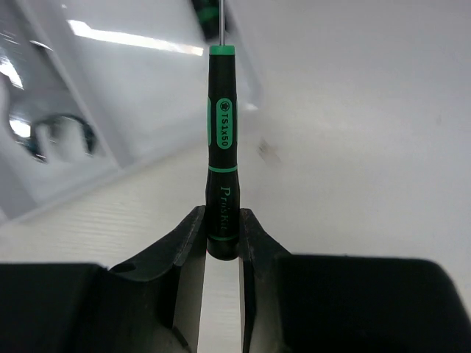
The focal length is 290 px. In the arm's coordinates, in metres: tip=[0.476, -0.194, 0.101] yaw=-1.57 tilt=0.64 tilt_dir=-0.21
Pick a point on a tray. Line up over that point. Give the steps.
Tray: at (110, 88)
Where the gripper would land: (222, 213)
Offset right in the picture ~ -0.067 m
Offset up in the picture ~ 0.066 m
Picture right, in the arm's axes = (cos(yaw), sin(yaw)) = (cos(-1.57), sin(-1.57)) = (0.001, -1.000)
Picture up, in the arm's axes = (-sin(yaw), cos(yaw)) = (1.000, 0.001)
Move = offset right * picture right + offset up * picture up = -0.067 * (0.001, -1.000) + 0.066 * (1.000, 0.001) = (0.066, 0.067) m
Goal = tip + move = (0.476, -0.194) + (0.066, 0.067) = (0.542, -0.127) m
Length of the move = sqrt(0.066**2 + 0.067**2) = 0.094 m
Lined up before moving (within 0.02 m)? 0.094 >= 0.02, so no
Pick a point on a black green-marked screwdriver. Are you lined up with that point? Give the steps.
Black green-marked screwdriver: at (222, 125)
Where the gripper would land: (222, 213)
Offset right in the picture ~ -0.001 m
Offset up in the picture ~ 0.046 m
Picture right, in the arm's axes = (cos(yaw), sin(yaw)) = (cos(-1.57), sin(-1.57)) = (0.001, -1.000)
Picture up, in the arm's axes = (-sin(yaw), cos(yaw)) = (1.000, 0.001)
Move = offset right * picture right + offset up * picture up = -0.001 * (0.001, -1.000) + 0.046 * (1.000, 0.001) = (0.046, 0.001) m
Goal = tip + move = (0.476, -0.194) + (0.046, 0.001) = (0.522, -0.193) m
Length of the move = sqrt(0.046**2 + 0.001**2) = 0.046 m
Lined up (within 0.02 m)? 0.046 >= 0.02, so no
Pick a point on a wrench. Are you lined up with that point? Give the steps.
Wrench: at (52, 132)
Where the gripper would land: (222, 213)
Offset right in the picture ~ -0.109 m
Offset up in the picture ~ 0.036 m
Picture right, in the arm's axes = (cos(yaw), sin(yaw)) = (cos(-1.57), sin(-1.57)) = (0.001, -1.000)
Picture up, in the arm's axes = (-sin(yaw), cos(yaw)) = (1.000, 0.001)
Move = offset right * picture right + offset up * picture up = -0.109 * (0.001, -1.000) + 0.036 * (1.000, 0.001) = (0.036, 0.109) m
Goal = tip + move = (0.476, -0.194) + (0.036, 0.109) = (0.512, -0.085) m
Length of the move = sqrt(0.036**2 + 0.109**2) = 0.115 m
Lined up (within 0.02 m)? 0.115 >= 0.02, so no
